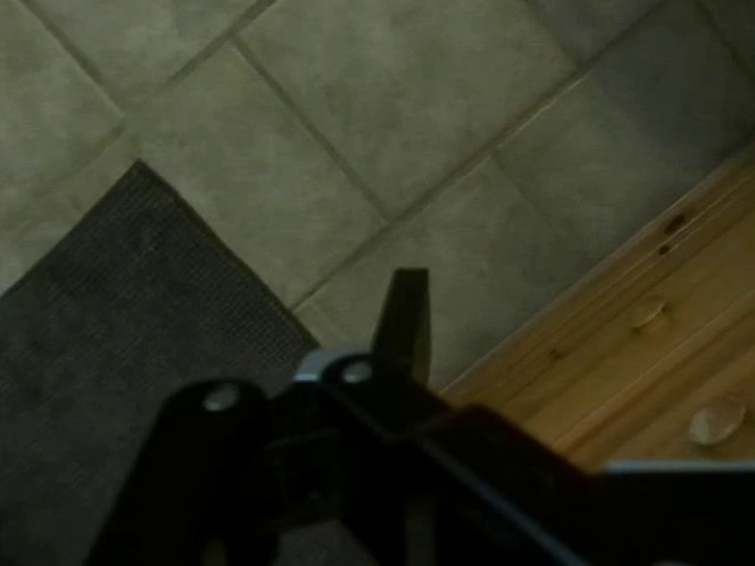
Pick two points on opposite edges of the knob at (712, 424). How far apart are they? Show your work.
Physical size ≈ 4.4 cm
Edge pixels: (693, 442), (741, 399)
Apparent size = √((741 - 693)² + (442 - 399)²) = 64 px
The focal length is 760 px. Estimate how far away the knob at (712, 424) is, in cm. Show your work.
Depth = focal length · physical size / apparent size = 760 · 4.4 / 64 = 52.3 cm
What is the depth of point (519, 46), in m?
0.959
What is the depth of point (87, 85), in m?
0.983
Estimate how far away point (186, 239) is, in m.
1.024
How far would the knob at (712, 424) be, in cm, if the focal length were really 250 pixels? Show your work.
Depth = focal length · physical size / apparent size = 250 · 4.4 / 64 = 17.2 cm
